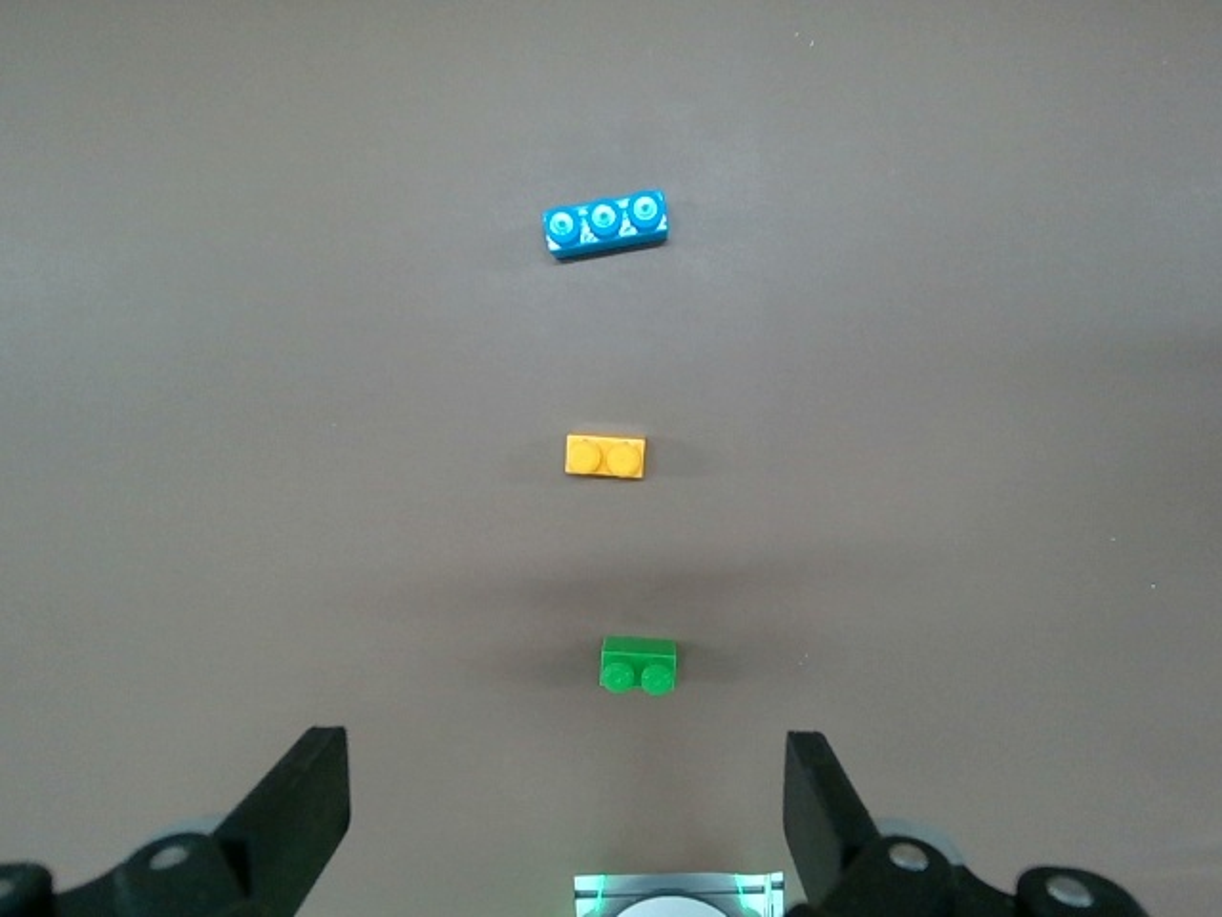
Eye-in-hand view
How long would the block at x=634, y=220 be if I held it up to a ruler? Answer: Around 0.093 m
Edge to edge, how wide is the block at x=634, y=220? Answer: Around 0.038 m
